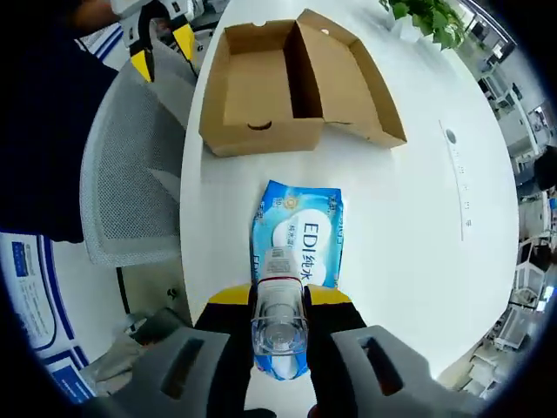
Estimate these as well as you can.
If you measured straight from the cardboard shoe box @ x=260, y=91 to the white table @ x=409, y=218 with a ruler, what would you get?
14.1 inches
how far away is the cardboard shoe box @ x=260, y=91 from the camera in this shot
11.8 inches
distance the spot at x=216, y=260 and the spot at x=406, y=145
15.8 inches
From this vantage point, how far off is the white table @ x=409, y=218?
10.3 inches
Do you think the spot at x=285, y=231 or the spot at x=406, y=145 is closer to the camera?
The spot at x=285, y=231
